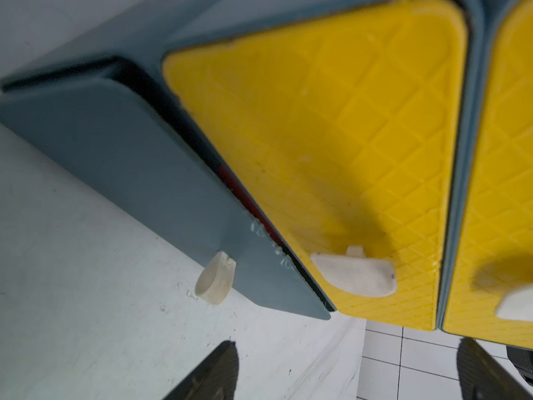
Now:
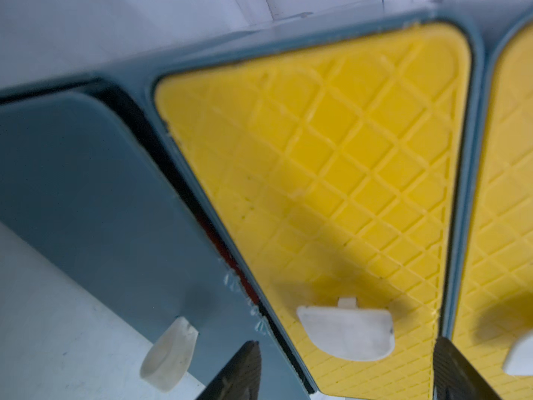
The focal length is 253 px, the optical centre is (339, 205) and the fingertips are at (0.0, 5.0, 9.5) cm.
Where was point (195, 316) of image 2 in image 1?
[232, 250]
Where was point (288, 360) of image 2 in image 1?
[310, 287]
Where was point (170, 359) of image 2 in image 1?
[216, 283]
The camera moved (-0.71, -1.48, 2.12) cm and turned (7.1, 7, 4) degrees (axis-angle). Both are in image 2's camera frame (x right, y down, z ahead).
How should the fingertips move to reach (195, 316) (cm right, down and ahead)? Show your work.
In image 1: (232, 250)
Lens distortion: small, but non-square pixels can throw off triangulation
Depth by eye ≈ 11.1 cm
Right of the camera ≈ -6.3 cm
Down from the camera ≈ 4.6 cm
From the fingertips = (right, down, depth) − fingertips = (-6.3, 4.6, 11.1) − (0.0, 5.0, 9.5) = (-6.3, -0.4, 1.6) cm
Between the fingers? no
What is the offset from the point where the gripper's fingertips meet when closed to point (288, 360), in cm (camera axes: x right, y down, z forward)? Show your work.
In image 1: (310, 287)
Lens distortion: small, but non-square pixels can throw off triangulation
Depth by eye ≈ 12.7 cm
Right of the camera ≈ -2.6 cm
Down from the camera ≈ 7.3 cm
From the fingertips = (right, down, depth) − fingertips = (-2.6, 7.3, 12.7) − (0.0, 5.0, 9.5) = (-2.6, 2.3, 3.2) cm
Between the fingers? no
